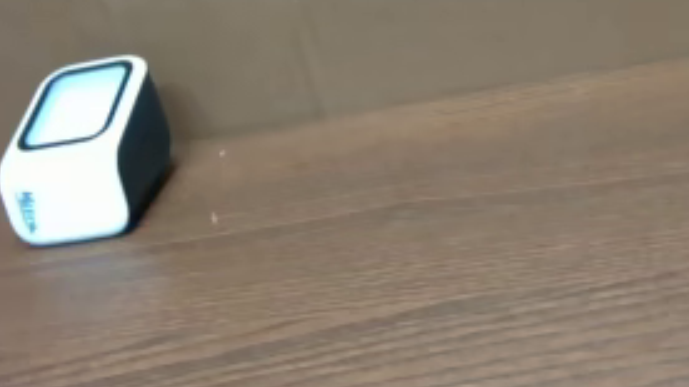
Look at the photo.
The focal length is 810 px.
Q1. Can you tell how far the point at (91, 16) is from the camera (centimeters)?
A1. about 66.0 centimeters

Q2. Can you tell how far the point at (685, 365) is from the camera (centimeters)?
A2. about 33.5 centimeters

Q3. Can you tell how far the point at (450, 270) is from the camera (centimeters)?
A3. about 43.8 centimeters

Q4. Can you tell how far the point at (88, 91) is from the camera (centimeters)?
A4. about 60.6 centimeters

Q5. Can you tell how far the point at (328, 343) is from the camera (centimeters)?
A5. about 41.5 centimeters

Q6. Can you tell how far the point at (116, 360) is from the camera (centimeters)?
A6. about 45.0 centimeters

